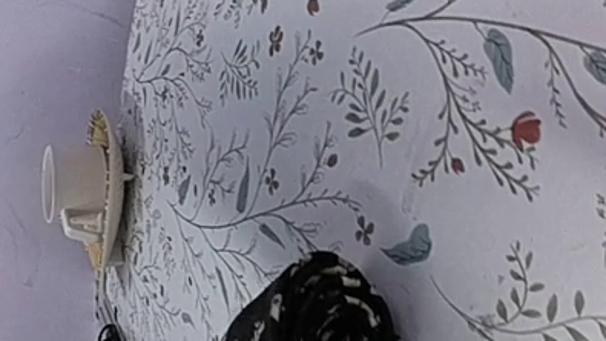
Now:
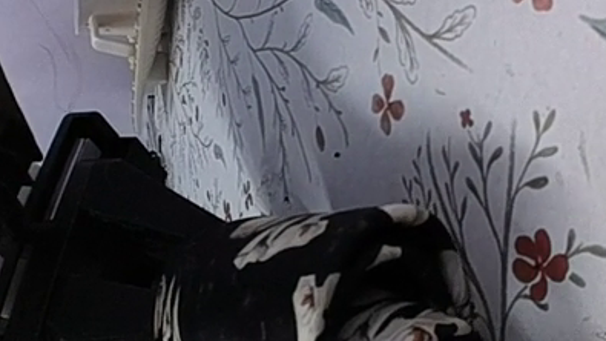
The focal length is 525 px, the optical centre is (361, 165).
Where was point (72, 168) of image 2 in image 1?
moved
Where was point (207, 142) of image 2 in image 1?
[175, 311]
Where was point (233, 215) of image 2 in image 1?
out of view
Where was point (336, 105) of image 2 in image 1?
hidden
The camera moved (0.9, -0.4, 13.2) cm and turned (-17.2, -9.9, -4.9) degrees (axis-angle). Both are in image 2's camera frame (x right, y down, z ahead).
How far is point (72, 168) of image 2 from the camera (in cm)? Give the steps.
Same point in image 1: it moved, so can't triangulate
Estimated depth ≈ 15.7 cm
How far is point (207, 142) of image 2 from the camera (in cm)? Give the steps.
Same point in image 1: (175, 311)
Lens distortion: too large to triangulate
Estimated depth ≈ 31.8 cm
